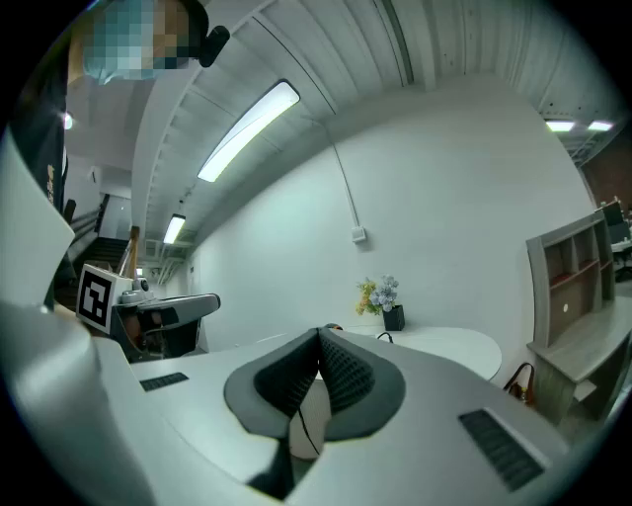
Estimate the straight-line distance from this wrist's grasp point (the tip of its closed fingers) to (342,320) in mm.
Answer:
1035

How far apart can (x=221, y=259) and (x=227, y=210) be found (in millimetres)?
775

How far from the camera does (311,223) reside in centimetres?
123.8

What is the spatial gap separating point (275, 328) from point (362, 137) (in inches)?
76.14

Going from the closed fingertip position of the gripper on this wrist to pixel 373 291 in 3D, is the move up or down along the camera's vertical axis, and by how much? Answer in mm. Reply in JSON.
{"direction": "down", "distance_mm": 147}

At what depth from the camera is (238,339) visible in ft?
5.838

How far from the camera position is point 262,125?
3.095 feet

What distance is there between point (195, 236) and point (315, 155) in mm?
3520

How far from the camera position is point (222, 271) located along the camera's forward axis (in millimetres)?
2080

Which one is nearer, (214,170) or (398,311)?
(398,311)

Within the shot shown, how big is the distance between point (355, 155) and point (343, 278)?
97.7 centimetres

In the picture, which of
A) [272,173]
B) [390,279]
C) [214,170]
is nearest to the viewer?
[390,279]

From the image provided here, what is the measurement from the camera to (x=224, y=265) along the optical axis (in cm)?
204.6

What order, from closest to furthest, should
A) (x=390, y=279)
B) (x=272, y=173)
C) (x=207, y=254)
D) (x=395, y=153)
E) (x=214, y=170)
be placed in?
(x=390, y=279)
(x=395, y=153)
(x=214, y=170)
(x=272, y=173)
(x=207, y=254)

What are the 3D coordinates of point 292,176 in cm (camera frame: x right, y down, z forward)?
(-26.0, -79.2, 141.4)

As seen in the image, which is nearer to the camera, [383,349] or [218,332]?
[383,349]

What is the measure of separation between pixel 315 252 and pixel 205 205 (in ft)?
8.014

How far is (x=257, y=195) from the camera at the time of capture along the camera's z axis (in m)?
1.715

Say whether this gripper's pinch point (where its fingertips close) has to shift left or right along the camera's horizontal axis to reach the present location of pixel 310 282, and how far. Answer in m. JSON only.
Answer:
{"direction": "left", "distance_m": 0.056}

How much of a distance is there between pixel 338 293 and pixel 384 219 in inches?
23.78

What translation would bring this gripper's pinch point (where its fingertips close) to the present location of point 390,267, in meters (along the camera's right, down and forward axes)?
(0.464, 0.031, 0.783)

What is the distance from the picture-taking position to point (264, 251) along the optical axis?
154.8 centimetres

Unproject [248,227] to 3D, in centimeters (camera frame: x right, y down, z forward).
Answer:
(-87.4, -32.8, 175.5)

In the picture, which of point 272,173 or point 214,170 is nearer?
point 214,170

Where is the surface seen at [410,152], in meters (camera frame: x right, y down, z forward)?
(0.648, -0.714, 0.836)

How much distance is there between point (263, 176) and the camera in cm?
169.6

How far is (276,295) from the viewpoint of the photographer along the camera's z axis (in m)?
1.399
